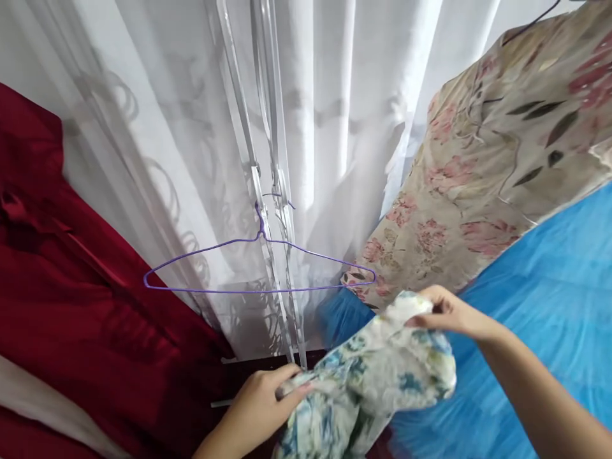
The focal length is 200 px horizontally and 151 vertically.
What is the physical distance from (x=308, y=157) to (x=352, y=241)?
43.9cm

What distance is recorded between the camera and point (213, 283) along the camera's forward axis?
0.713 m

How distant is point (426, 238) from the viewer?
0.522 meters

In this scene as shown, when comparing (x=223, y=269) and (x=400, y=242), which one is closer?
(x=400, y=242)

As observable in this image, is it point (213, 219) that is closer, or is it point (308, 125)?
point (308, 125)

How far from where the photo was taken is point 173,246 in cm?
60.4

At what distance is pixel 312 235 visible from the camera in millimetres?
696

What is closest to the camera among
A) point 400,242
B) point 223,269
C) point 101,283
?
point 101,283

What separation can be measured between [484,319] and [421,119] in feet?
2.120

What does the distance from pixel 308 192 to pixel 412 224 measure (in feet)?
1.057

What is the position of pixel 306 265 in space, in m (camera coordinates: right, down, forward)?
(0.000, 0.180, 0.762)

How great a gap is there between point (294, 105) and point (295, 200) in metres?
0.290

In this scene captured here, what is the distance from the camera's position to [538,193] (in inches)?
11.96

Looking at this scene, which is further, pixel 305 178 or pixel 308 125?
pixel 305 178

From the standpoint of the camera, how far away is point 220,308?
2.513 ft

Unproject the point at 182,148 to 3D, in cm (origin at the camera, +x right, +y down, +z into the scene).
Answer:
(-32.0, -27.9, 49.5)

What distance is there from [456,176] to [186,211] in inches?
26.43

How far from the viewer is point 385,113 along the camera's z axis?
49.3 centimetres

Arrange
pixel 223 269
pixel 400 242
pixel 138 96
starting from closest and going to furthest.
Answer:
pixel 138 96 → pixel 400 242 → pixel 223 269

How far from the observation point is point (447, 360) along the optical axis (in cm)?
26.4

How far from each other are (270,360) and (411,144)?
66.14 inches

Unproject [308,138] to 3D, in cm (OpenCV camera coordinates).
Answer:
(0.5, -30.4, 49.6)

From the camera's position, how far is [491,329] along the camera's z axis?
10.08 inches
